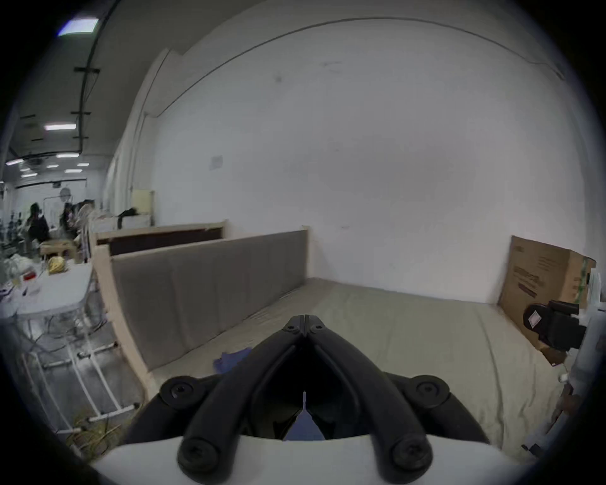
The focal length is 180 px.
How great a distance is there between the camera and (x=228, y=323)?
63.6cm

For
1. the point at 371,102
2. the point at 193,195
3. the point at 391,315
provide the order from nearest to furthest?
the point at 391,315
the point at 371,102
the point at 193,195

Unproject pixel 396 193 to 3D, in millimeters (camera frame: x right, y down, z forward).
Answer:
(606, -323, 1034)

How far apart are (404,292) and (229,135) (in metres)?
2.162

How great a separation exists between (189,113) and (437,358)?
3.719 meters

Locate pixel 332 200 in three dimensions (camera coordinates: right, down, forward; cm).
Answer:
(20.9, -30.3, 123.2)

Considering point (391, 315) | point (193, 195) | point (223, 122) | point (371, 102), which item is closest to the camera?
point (391, 315)

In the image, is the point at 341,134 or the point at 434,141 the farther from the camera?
the point at 341,134

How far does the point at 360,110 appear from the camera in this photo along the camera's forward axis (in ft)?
3.408

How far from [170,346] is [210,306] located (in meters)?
0.208

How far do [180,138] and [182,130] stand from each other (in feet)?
0.497

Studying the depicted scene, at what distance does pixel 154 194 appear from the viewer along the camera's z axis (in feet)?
8.612

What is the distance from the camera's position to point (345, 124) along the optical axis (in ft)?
3.635

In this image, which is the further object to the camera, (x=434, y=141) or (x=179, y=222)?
(x=179, y=222)

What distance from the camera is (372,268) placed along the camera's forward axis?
1164mm

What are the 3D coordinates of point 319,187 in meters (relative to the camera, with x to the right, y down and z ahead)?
(0.117, -0.409, 1.262)

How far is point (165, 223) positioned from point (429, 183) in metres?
3.469

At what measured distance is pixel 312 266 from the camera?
1361 millimetres

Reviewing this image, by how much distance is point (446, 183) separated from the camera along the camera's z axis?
871mm

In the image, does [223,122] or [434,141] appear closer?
[434,141]

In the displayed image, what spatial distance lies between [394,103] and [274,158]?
1.055 m

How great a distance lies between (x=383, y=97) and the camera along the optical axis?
0.943 m

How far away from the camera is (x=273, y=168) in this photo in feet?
4.624
